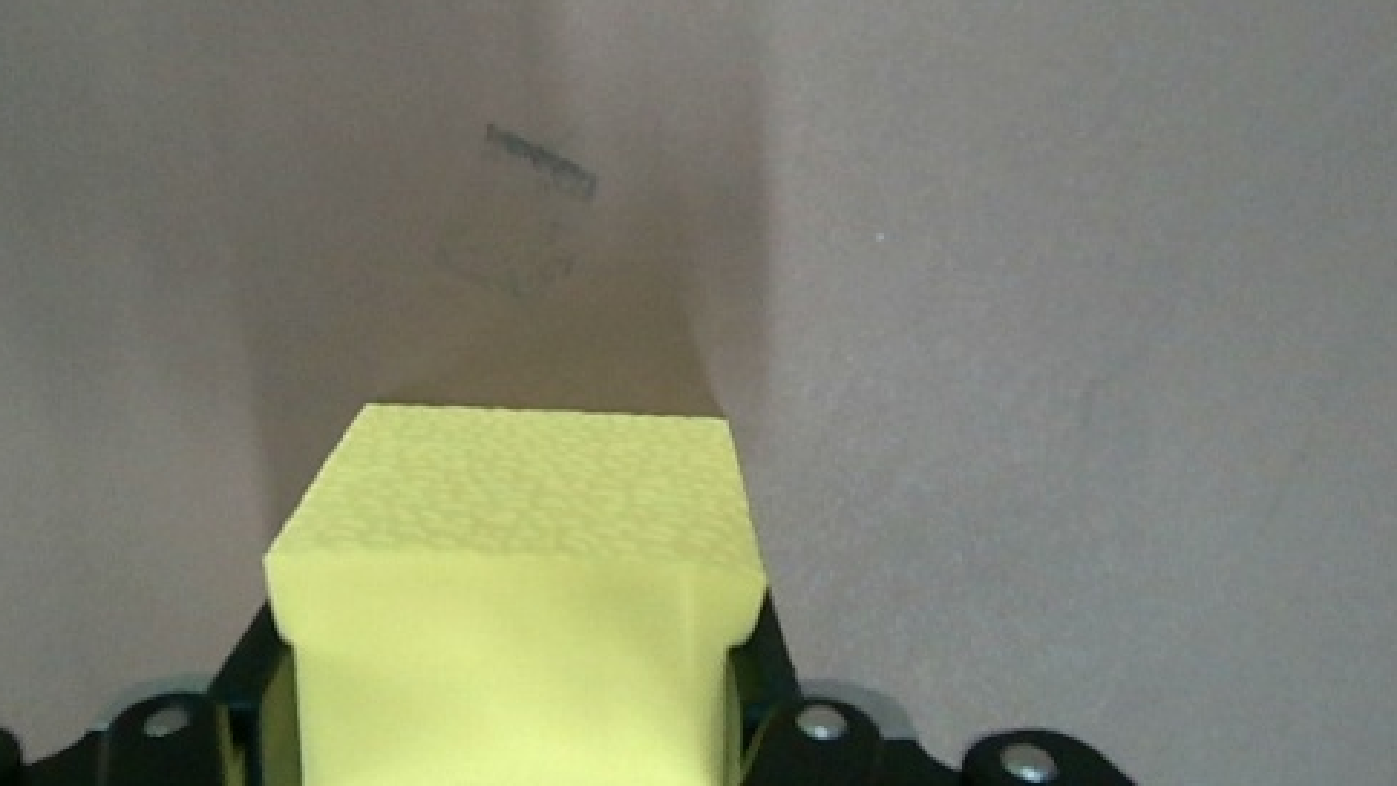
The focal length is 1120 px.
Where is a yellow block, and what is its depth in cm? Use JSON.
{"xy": [517, 617], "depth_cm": 13.1}
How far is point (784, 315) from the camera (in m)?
0.182
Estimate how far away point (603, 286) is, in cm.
18.3
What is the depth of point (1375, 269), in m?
0.178
